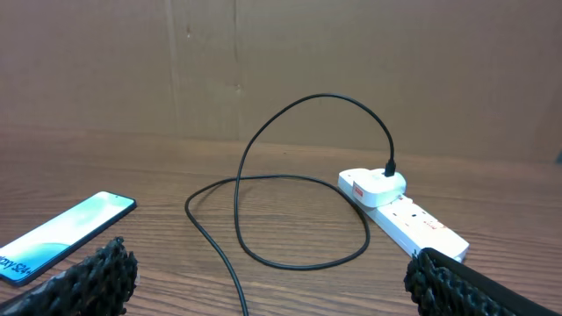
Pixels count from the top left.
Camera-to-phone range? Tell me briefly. It's roughly 32.8 cm from the lens.
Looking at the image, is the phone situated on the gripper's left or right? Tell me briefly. The answer is left.
